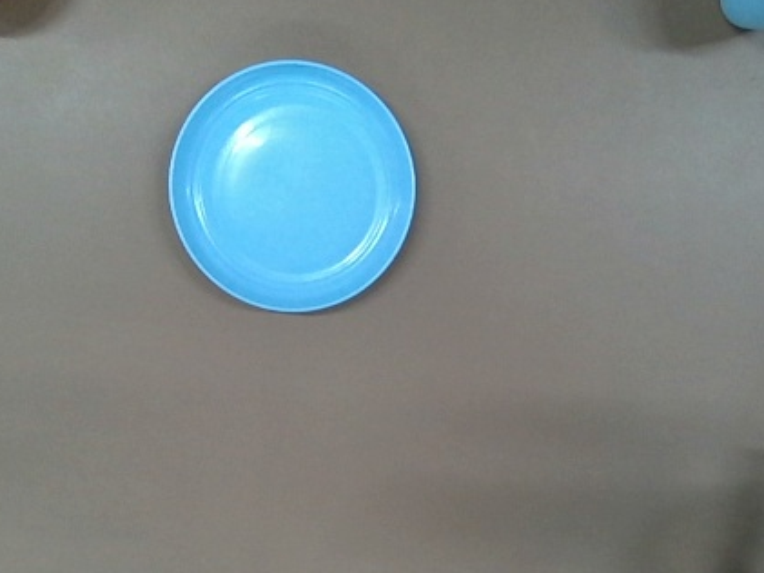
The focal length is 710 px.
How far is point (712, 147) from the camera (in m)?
0.58
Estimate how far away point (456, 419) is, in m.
0.63
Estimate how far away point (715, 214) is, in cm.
59.4
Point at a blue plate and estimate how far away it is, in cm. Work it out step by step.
Position in the image: (293, 174)
Endpoints: (292, 62), (292, 310)
Span in the image = 310 - 62 = 248 px
Actual span ≈ 19.8 cm
Distance from the camera = focal length * actual span / span in the image = 710 * 19.8 / 248 = 56.7 cm
